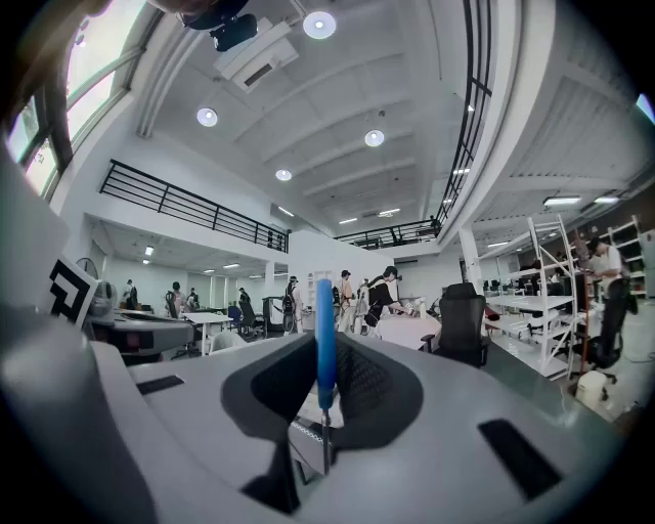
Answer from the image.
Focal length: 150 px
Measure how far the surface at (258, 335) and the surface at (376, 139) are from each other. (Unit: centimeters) ~592.9 centimeters
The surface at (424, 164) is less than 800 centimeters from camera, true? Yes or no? Yes
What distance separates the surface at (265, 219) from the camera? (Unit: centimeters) ~565.8 centimeters
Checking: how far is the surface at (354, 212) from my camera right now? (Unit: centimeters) ~826.1 centimeters
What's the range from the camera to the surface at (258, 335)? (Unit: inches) ~144.7 inches
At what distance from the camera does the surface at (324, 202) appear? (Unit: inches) ~294.7 inches
